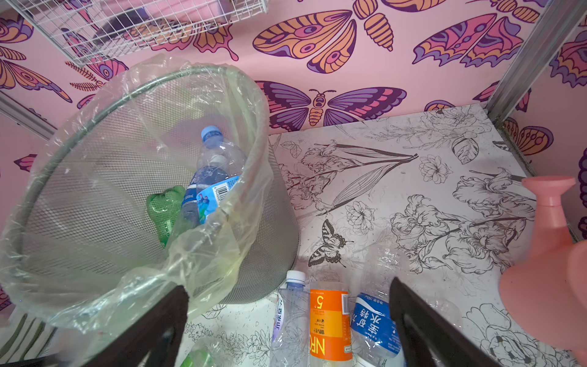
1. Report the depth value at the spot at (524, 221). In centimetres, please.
Somewhere near 33.8 centimetres.
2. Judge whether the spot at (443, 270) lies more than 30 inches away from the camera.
no
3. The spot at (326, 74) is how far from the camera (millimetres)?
The camera is 448 millimetres from the spot at (326, 74).
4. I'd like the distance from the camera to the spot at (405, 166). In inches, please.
It's 17.2 inches away.
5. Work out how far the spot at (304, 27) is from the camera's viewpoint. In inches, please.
Estimated at 15.1 inches.
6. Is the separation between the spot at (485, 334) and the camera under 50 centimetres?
yes
